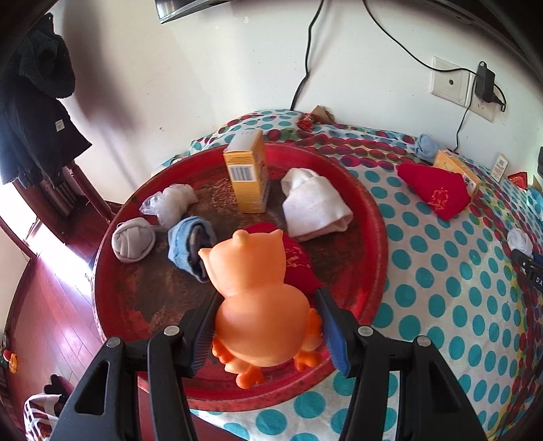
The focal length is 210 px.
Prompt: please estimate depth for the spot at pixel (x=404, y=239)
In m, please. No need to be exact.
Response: The depth is 0.20 meters.

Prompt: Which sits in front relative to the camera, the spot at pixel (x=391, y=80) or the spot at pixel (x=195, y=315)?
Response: That would be the spot at pixel (x=195, y=315).

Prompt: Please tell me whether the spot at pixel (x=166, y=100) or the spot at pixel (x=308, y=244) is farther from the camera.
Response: The spot at pixel (x=166, y=100), by depth.

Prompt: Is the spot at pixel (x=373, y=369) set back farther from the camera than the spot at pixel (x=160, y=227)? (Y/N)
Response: N

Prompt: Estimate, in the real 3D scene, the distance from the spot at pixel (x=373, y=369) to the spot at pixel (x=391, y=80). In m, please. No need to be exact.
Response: Approximately 0.45 meters.

